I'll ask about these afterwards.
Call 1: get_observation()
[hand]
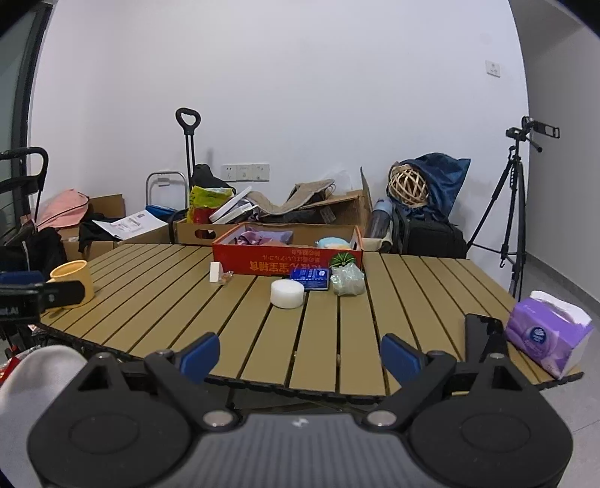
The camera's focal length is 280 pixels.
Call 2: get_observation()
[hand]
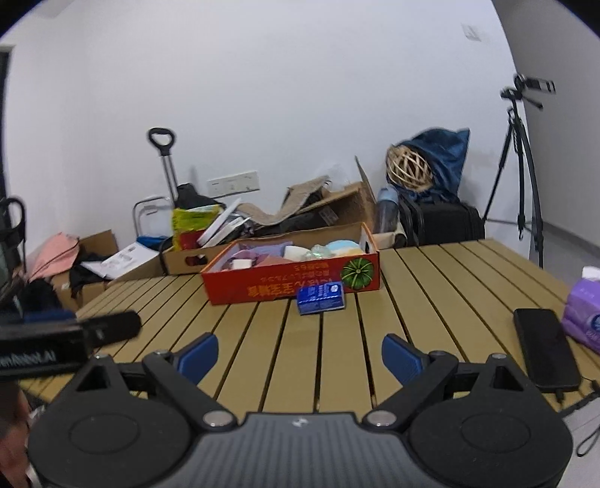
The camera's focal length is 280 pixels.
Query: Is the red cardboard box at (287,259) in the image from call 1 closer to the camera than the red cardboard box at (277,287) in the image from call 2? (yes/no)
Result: no
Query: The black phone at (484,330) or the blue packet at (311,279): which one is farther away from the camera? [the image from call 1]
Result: the blue packet
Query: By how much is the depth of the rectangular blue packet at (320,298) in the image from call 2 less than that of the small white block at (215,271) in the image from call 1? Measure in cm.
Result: 14.2cm
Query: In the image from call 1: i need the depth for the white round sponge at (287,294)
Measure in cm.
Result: 48.5cm
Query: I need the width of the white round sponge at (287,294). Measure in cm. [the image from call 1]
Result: 6.0cm
